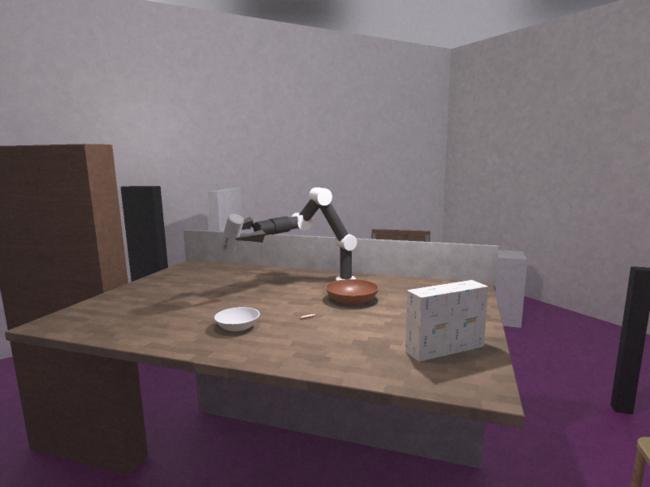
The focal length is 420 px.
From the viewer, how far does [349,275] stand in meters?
1.66

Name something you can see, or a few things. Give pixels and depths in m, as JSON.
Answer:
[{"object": "bowl", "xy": [237, 317], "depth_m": 1.339}, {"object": "box", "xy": [445, 319], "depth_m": 1.075}, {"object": "can", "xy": [231, 233], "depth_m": 1.372}]

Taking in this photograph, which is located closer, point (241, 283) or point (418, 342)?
point (418, 342)

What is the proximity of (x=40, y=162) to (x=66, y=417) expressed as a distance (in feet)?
3.76

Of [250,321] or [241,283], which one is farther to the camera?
[241,283]

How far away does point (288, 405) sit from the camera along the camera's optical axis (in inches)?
83.96

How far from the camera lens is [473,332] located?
1.12 m

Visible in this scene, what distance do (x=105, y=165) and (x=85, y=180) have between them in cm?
10.1

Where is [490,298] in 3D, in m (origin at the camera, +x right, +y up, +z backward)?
(0.605, -0.201, -1.526)

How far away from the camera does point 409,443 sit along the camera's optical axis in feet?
6.45

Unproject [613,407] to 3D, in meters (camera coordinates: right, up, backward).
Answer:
(1.584, -0.905, -2.295)

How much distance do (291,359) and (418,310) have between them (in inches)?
13.81

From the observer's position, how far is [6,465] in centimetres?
193.6

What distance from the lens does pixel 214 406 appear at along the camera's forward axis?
228.5 cm

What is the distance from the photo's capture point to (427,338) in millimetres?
1064

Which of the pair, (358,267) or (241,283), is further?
(358,267)

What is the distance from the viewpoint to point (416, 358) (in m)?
1.08

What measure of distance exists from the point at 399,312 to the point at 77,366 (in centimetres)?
142.0
